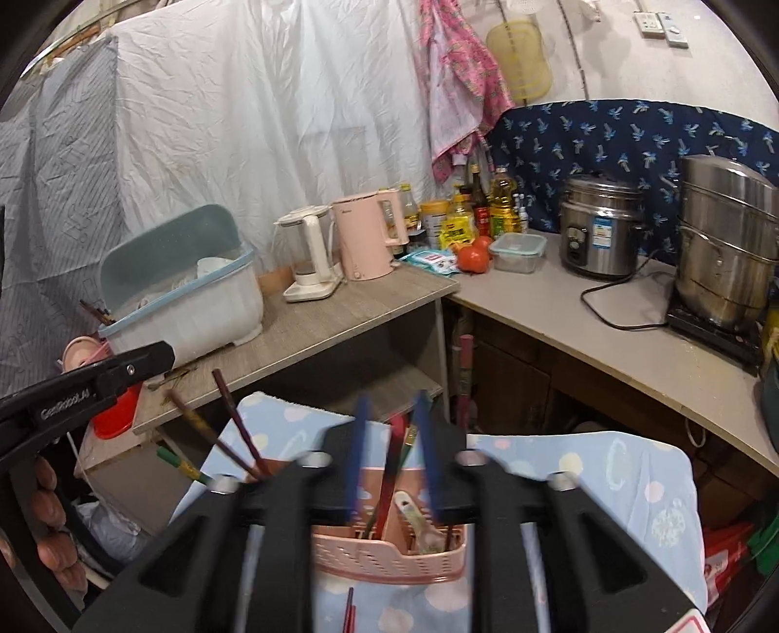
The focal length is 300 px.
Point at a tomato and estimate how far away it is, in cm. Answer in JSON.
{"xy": [472, 260], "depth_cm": 79.8}
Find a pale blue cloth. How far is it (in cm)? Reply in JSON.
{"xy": [623, 458], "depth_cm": 27.2}
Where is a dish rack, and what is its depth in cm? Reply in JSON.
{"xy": [390, 561], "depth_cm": 19.2}
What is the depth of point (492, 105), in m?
0.91
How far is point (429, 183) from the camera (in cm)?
102.9
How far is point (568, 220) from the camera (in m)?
0.66
